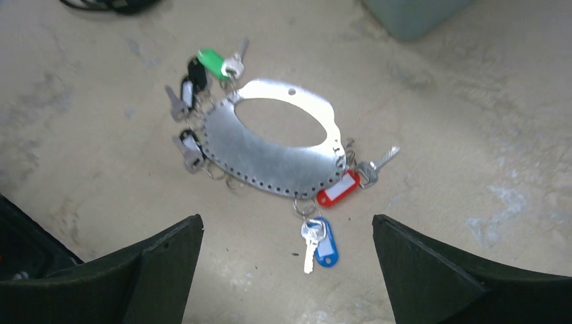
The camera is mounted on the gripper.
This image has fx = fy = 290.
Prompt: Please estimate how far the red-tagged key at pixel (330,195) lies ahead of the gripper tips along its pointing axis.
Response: 9.8 cm

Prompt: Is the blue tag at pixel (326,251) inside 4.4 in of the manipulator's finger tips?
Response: Nope

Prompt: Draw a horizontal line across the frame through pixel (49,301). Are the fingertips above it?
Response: Yep

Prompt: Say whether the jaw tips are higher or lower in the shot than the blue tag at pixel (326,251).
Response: Higher

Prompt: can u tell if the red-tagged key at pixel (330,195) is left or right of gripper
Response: Right

